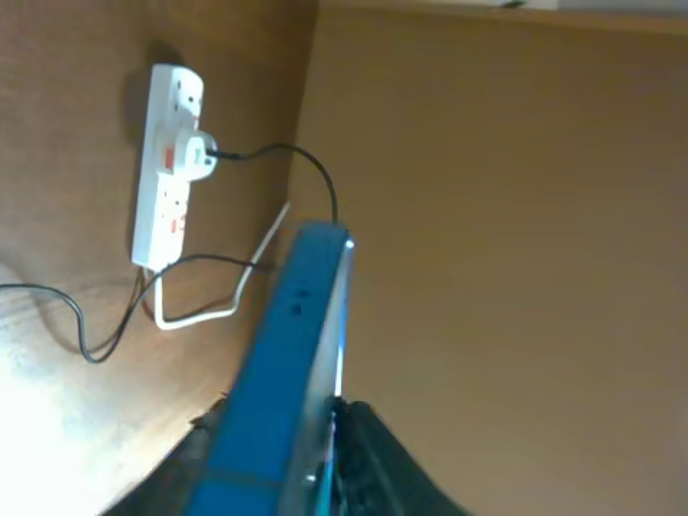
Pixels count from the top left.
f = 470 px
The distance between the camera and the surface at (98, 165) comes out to 15.7 inches.
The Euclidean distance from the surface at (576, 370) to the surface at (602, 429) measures 3.9 inches.
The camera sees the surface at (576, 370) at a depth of 29.5 inches.
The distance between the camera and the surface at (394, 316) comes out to 32.5 inches.
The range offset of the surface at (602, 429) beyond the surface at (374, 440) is 26.6 inches.
